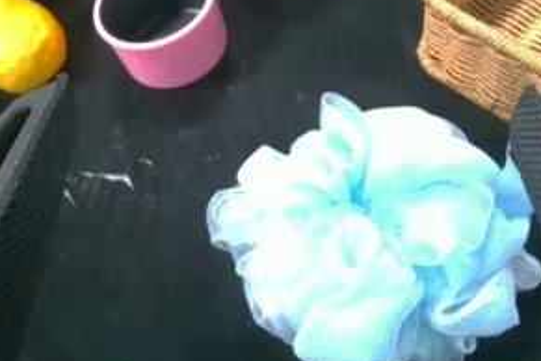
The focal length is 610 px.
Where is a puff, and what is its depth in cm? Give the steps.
Pixel: (374, 239)
Endpoints: (270, 331), (487, 156)
Size in the image = √((487 - 270)² + (331 - 156)²) = 279 px
Physical size ≈ 12.8 cm
Distance from the camera = focal length × physical size / size in the image = 610 × 12.8 / 279 = 28.0 cm
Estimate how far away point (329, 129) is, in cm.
28.0
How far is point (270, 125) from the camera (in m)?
0.411
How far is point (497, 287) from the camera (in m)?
0.263
